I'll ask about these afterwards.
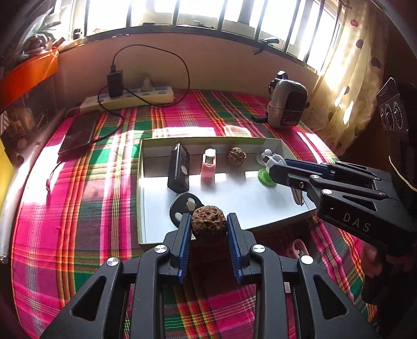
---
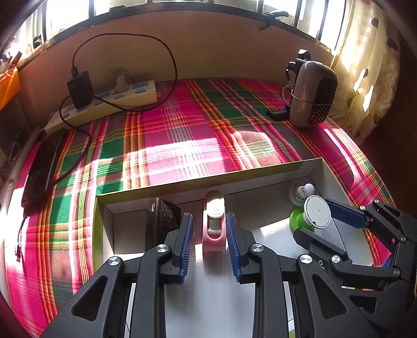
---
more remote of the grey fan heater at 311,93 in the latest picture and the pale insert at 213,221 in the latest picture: the grey fan heater
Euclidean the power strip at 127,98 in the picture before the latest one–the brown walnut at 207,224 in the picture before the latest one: 0.37 m
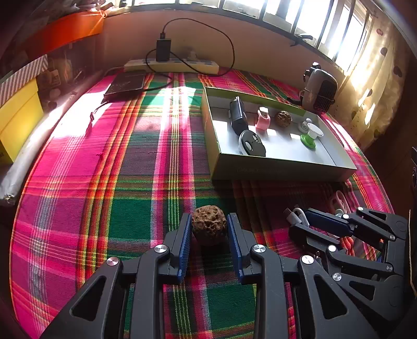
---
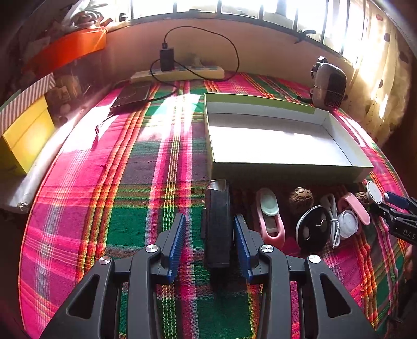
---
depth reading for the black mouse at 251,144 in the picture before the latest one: 0.17 m
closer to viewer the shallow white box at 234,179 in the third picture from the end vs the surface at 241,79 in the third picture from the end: the shallow white box at 234,179 in the third picture from the end
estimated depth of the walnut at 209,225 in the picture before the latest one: 0.11 m
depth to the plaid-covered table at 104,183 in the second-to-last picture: 0.13 m
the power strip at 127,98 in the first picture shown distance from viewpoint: 0.32 m
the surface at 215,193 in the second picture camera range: 0.13 m
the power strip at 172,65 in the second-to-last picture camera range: 0.33 m
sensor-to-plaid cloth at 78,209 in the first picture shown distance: 0.16 m
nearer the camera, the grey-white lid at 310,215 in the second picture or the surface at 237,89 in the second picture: the grey-white lid at 310,215 in the second picture
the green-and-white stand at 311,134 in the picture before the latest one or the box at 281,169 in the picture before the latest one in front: the box
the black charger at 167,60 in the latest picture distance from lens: 0.33 m
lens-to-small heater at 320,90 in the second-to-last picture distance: 0.30 m
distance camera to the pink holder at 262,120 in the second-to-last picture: 0.21 m
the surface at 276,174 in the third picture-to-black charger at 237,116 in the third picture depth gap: 0.03 m
